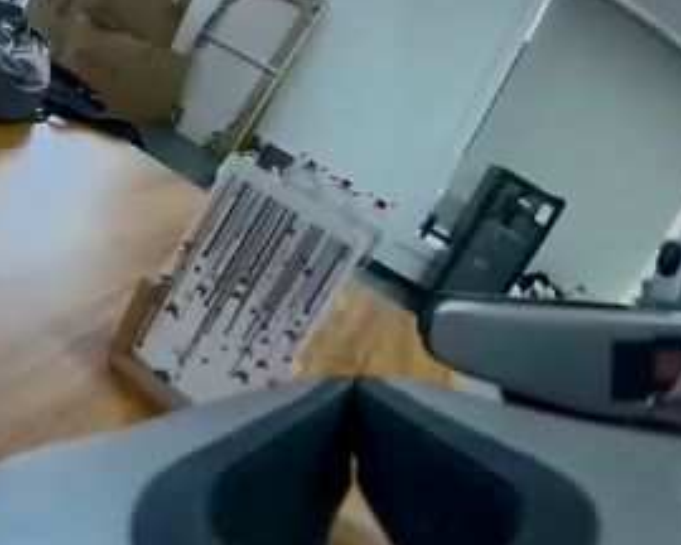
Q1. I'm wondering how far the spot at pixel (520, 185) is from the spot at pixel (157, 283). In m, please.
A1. 1.95

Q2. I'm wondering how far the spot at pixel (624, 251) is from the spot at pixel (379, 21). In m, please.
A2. 2.41

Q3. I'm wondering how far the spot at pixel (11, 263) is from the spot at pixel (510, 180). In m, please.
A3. 1.98

